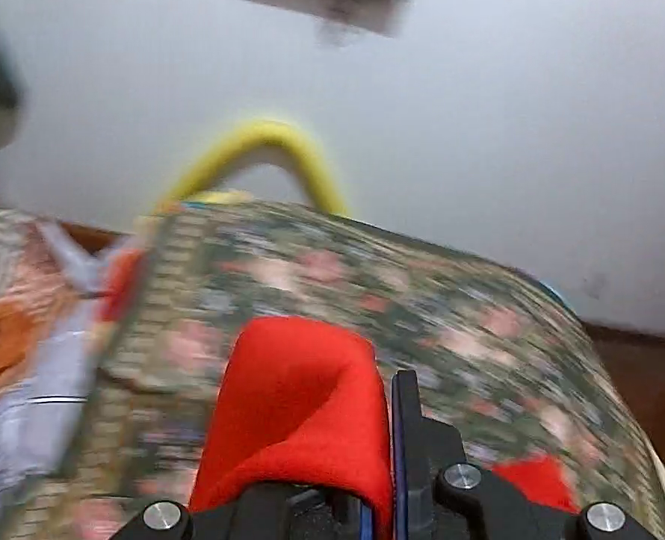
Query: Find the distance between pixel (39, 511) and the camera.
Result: It's 0.319m away.
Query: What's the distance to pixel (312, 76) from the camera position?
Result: 1.151m.
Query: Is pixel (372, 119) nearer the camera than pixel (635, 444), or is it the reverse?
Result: Should be pixel (635, 444).
